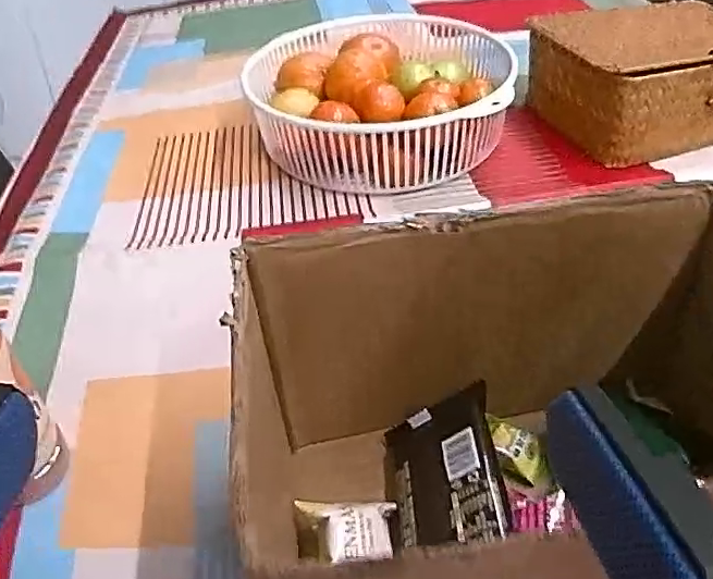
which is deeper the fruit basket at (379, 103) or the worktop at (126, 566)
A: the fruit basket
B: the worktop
A
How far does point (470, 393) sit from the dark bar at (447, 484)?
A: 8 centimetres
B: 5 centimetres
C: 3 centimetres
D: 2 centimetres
B
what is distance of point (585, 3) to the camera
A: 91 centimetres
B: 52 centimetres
A
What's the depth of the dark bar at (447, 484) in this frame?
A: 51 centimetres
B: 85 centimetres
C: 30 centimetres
C
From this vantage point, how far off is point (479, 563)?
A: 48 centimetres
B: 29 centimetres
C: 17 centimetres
C
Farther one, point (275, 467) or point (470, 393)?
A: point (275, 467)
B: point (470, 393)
B
